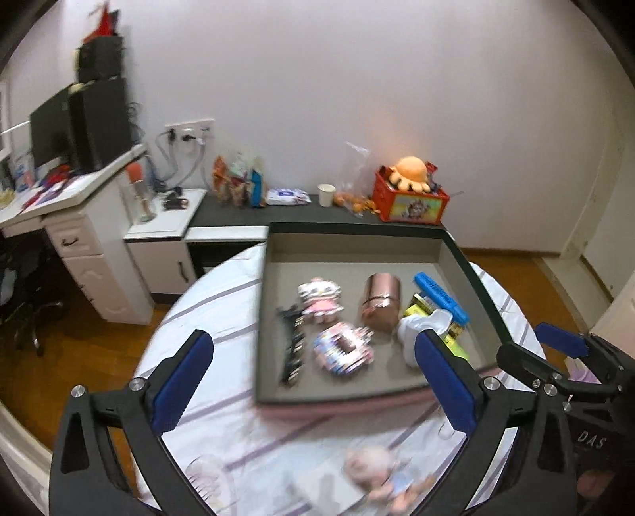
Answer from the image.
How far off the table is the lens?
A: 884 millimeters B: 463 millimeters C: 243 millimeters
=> C
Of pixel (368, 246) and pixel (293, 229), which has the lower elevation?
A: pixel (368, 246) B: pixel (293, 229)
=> A
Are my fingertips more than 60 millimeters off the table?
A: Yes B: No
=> A
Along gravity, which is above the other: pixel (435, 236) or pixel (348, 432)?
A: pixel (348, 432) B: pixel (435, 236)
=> B
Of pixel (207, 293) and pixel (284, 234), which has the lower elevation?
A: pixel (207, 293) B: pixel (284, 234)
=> A
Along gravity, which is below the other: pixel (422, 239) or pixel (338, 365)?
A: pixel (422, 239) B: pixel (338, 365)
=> B
